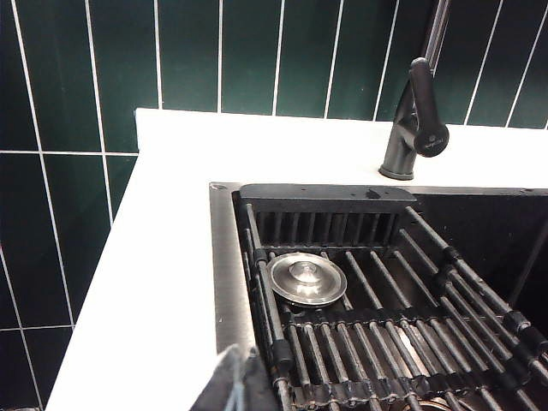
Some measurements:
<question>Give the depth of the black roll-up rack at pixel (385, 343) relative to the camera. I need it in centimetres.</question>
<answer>34.9 cm</answer>
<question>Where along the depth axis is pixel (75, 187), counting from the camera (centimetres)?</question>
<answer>54.6 cm</answer>
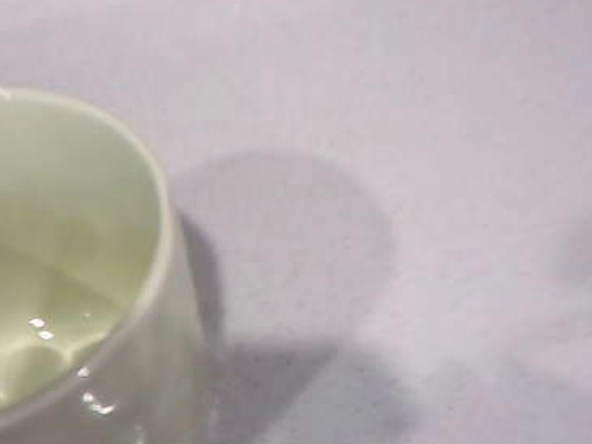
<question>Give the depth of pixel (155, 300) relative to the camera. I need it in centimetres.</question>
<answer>13.6 cm</answer>
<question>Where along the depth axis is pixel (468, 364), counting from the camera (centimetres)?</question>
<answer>22.8 cm</answer>
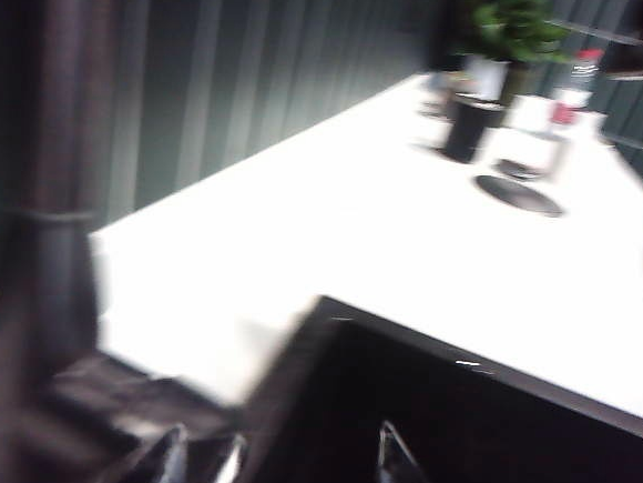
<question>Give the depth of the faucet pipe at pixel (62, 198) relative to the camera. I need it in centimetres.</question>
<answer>14.6 cm</answer>
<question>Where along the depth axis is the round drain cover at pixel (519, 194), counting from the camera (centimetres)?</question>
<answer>82.8 cm</answer>
